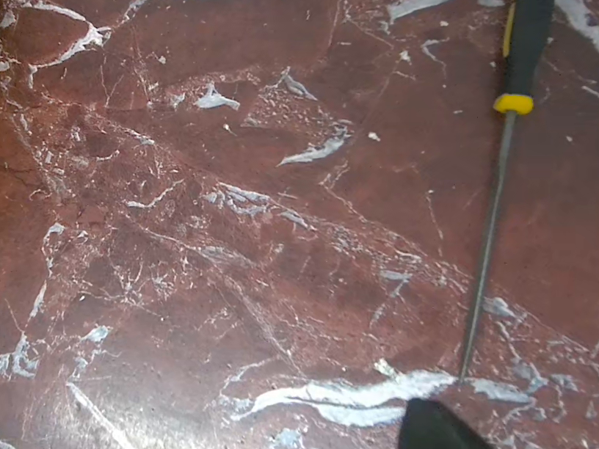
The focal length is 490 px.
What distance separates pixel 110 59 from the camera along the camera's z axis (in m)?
0.279

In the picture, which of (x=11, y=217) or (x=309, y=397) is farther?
(x=11, y=217)

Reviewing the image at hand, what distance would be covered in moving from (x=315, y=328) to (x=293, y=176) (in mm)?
70

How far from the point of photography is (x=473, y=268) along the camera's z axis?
25.5 centimetres

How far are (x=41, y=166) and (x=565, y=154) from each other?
0.274 metres

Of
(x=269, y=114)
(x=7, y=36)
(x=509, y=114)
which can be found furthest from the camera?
(x=7, y=36)

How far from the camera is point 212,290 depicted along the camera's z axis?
0.881 ft

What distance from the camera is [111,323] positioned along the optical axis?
275 mm

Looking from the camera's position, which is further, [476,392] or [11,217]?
[11,217]

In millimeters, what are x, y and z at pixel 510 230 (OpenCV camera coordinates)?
(87, 0, 253)

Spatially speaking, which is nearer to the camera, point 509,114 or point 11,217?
point 509,114

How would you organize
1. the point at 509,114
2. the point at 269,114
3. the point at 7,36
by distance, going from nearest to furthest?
the point at 509,114
the point at 269,114
the point at 7,36

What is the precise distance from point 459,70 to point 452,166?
4.3cm

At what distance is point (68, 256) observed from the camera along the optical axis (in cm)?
28.0

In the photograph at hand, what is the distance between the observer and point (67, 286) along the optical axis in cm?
27.9

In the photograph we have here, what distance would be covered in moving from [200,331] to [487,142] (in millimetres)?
163

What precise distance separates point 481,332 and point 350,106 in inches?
4.36

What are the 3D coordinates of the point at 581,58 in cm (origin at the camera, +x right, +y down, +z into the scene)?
(11.9, -7.1, 25.1)

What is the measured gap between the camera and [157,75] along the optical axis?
0.276m

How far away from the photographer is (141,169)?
0.275 meters

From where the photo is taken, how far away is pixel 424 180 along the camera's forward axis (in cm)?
25.8

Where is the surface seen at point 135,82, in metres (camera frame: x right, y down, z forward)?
(-0.098, -0.079, 0.277)

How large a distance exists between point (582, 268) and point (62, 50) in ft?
0.952
